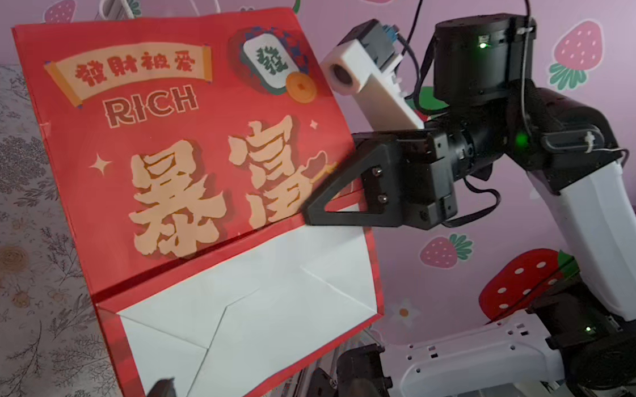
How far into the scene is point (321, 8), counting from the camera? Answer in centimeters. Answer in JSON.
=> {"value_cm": 66.2}
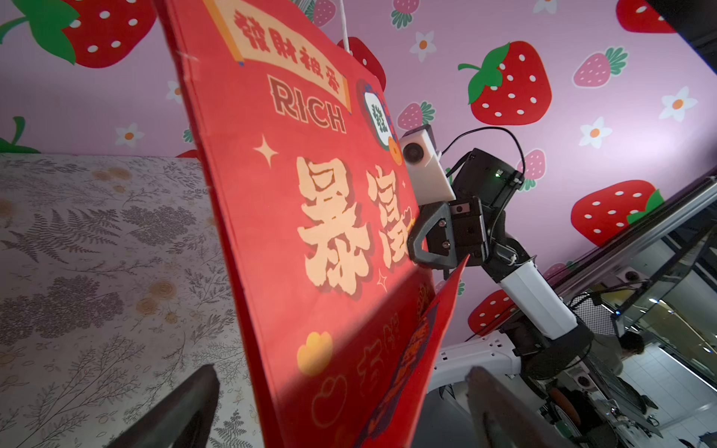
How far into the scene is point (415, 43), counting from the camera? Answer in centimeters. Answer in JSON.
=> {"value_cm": 61.4}
